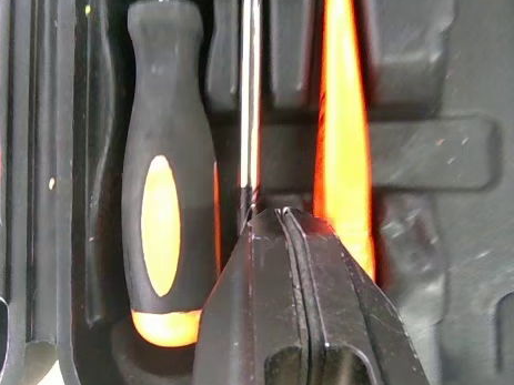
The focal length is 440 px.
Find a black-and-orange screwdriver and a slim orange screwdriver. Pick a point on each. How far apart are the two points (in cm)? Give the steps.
Black-and-orange screwdriver: pixel (170, 180), depth ≈ 10.0 cm
Slim orange screwdriver: pixel (342, 172), depth ≈ 9.6 cm
Offset across the image ≈ 3.8 cm
Depth offset = 10.0 - 9.6 = 0.4 cm
Straight-line distance = √(offset across the image² + depth offset²) = √(3.8² + 0.4²) = 3.8 cm
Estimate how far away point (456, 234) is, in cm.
11.2
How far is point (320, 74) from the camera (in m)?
0.107
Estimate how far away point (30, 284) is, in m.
0.105
